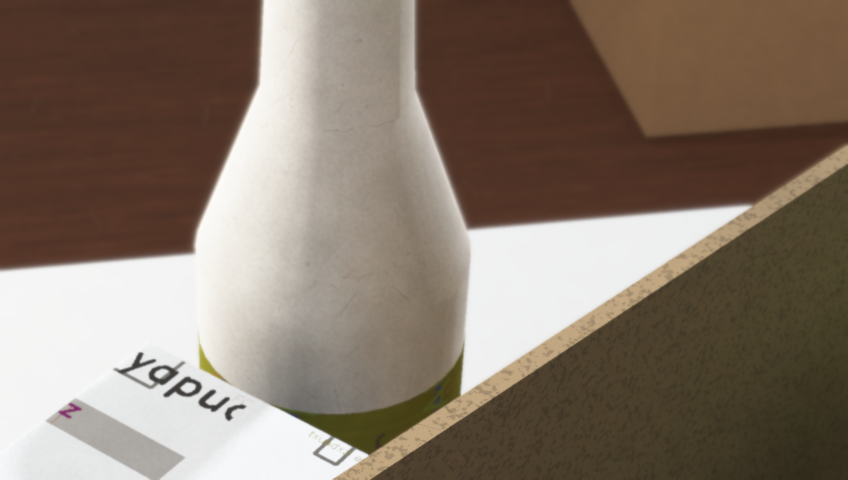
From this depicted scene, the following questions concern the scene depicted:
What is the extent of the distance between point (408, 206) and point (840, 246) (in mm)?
95

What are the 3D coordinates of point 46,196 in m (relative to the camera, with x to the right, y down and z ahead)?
(-0.348, -0.040, 1.702)

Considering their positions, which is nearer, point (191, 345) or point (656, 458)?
point (656, 458)

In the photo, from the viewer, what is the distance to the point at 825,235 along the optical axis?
0.387 metres

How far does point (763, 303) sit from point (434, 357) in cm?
7.1

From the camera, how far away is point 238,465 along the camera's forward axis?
0.356 metres

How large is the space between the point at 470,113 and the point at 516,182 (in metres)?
0.127

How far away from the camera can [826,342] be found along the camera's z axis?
1.362 feet

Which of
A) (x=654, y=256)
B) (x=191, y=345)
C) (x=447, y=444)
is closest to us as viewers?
(x=447, y=444)

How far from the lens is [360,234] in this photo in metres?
0.373

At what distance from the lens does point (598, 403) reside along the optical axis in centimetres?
34.5

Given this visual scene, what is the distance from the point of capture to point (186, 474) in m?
0.353

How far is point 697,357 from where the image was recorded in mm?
368

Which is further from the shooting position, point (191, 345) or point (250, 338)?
point (191, 345)

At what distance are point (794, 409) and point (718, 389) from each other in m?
0.044

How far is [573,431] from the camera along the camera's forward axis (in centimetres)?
34.3

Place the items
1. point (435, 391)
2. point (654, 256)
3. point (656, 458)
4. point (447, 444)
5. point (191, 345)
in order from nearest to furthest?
point (447, 444) < point (656, 458) < point (435, 391) < point (191, 345) < point (654, 256)

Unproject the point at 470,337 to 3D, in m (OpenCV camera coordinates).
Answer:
(0.015, 0.032, 0.597)

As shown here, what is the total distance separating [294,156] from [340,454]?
0.060 metres

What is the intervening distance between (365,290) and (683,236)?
0.290 m

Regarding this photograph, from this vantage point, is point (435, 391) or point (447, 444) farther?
point (435, 391)

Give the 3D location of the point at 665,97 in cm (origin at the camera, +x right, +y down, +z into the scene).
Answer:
(23.6, -13.9, 180.1)

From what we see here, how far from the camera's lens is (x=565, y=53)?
6.423 feet
